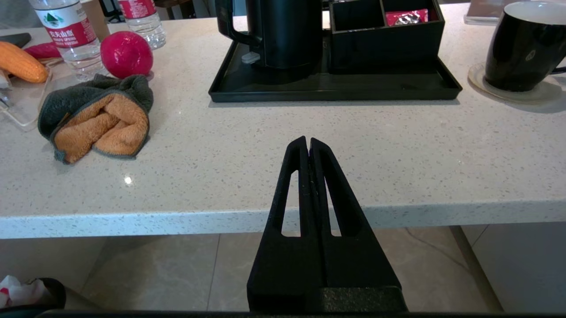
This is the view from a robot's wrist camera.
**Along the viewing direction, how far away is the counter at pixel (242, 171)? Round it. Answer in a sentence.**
The camera sees the counter at pixel (242, 171) at a depth of 33 cm.

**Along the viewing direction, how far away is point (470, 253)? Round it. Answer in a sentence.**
The camera sees point (470, 253) at a depth of 107 cm.

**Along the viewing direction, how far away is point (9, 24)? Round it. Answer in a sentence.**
The camera sees point (9, 24) at a depth of 84 cm.

